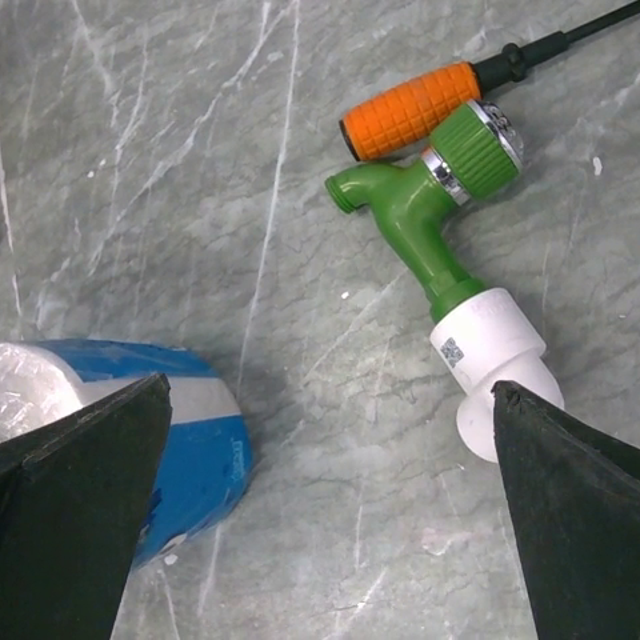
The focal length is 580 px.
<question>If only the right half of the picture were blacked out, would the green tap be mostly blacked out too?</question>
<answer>yes</answer>
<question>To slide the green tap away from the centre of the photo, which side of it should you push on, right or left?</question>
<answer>left</answer>
